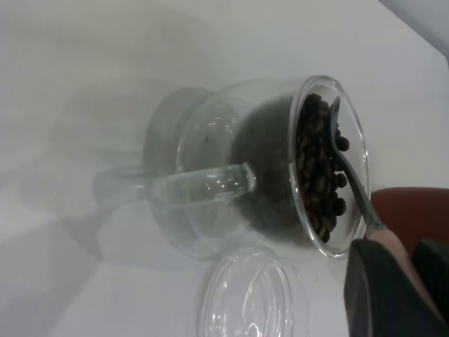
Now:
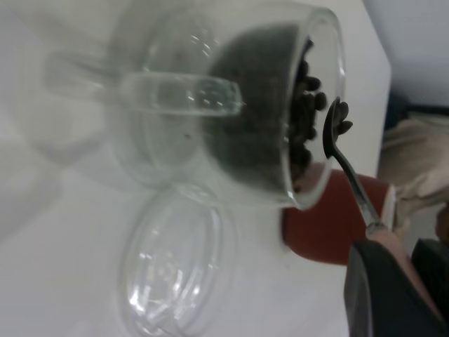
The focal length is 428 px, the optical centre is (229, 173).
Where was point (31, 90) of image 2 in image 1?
[88, 211]
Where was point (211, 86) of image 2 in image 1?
[225, 174]
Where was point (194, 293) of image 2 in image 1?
out of view
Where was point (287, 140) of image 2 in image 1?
[298, 198]
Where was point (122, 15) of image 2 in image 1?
[148, 127]
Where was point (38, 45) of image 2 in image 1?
[86, 175]
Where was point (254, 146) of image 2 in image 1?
[275, 210]
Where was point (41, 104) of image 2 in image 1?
[98, 219]
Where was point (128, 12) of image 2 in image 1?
[152, 123]
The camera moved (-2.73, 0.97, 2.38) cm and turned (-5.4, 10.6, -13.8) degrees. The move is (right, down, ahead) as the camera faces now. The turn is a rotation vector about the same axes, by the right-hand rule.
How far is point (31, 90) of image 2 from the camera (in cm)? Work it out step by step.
Same point in image 1: (88, 211)
Lens distortion: small
With the camera's turn undone = (88, 211) rotated by (5.4, -10.6, 13.8) degrees = (-6, 125)
Shift in x = -6 − 31 = -37 px
Pixels from centre = -6 − 229 = -235 px
Depth = (focal length × move right − pixels from centre × move ahead) / shift = (428 × (-2.73) − (-235) × 2.38) / (-37) = (-1168.44 − (-559.3)) / (-37) = -609.14 / (-37) = 16.5 cm
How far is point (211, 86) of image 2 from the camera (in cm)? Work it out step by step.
Same point in image 1: (225, 174)
Lens distortion: small
With the camera's turn undone = (225, 174) rotated by (5.4, -10.6, 13.8) degrees = (150, 123)
Shift in x = 150 − 211 = -61 px
Pixels from centre = 150 − 229 = -79 px
Depth = (focal length × move right − pixels from centre × move ahead) / shift = (428 × (-2.73) − (-79) × 2.38) / (-61) = (-1168.44 − (-188.02)) / (-61) = -980.42 / (-61) = 16.1 cm
